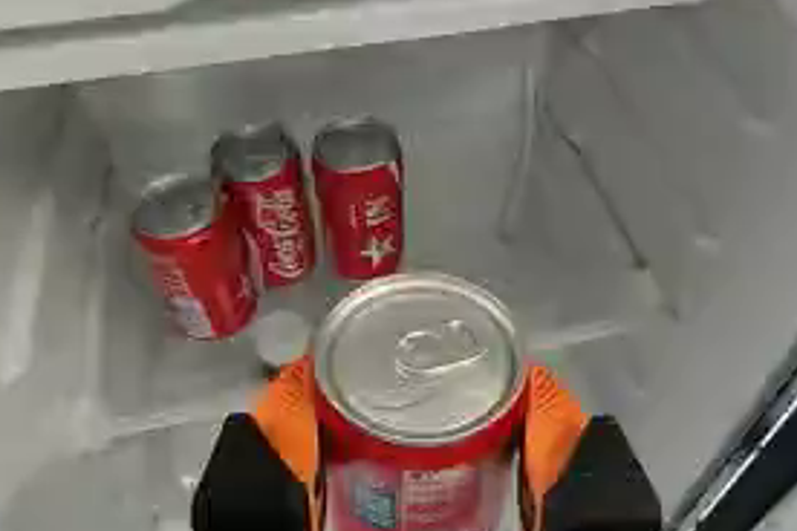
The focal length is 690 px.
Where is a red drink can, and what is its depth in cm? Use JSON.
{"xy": [417, 359], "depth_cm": 14.1}
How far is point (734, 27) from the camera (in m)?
0.351
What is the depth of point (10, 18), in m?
0.228
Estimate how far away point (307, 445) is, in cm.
13.8
